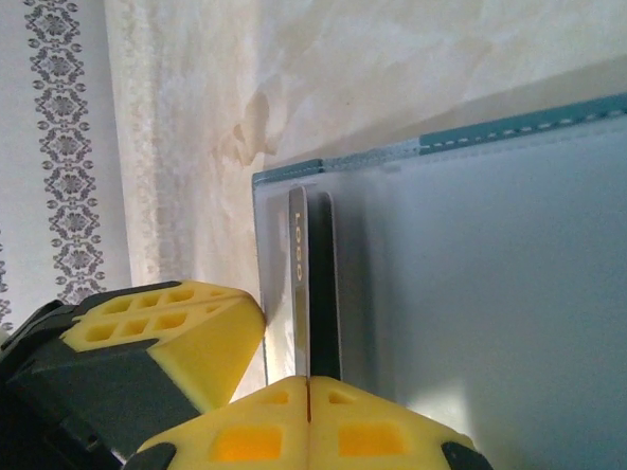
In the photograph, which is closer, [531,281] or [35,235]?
[531,281]

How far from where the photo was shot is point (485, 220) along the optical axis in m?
0.08

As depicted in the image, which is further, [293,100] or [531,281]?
[293,100]

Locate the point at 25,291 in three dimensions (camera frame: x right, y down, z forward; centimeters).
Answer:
(-43.8, 8.6, 61.7)

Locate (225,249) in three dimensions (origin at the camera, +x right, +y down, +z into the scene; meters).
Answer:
(-0.048, 0.008, 0.224)

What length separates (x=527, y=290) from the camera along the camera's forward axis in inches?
2.90

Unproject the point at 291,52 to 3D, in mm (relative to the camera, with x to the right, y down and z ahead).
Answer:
(-7, -62, 142)

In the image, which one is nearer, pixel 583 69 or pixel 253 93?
pixel 583 69

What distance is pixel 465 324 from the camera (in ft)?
0.28

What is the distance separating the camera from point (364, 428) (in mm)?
70

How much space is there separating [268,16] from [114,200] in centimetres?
60.3

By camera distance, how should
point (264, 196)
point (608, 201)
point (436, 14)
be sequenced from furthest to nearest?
point (264, 196) → point (436, 14) → point (608, 201)

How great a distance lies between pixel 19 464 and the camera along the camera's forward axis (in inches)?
4.69

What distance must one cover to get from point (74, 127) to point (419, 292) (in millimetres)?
697

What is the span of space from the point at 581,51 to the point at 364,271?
6.7cm

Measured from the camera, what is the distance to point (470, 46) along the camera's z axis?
3.21 inches

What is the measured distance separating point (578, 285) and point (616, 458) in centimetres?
2.7

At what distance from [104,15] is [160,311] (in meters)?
0.69

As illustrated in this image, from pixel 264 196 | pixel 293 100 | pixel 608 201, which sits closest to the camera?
pixel 608 201

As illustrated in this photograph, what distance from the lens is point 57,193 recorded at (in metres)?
0.63

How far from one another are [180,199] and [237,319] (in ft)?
0.61

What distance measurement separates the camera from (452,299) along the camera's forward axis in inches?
3.49

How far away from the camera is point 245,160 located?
187 millimetres
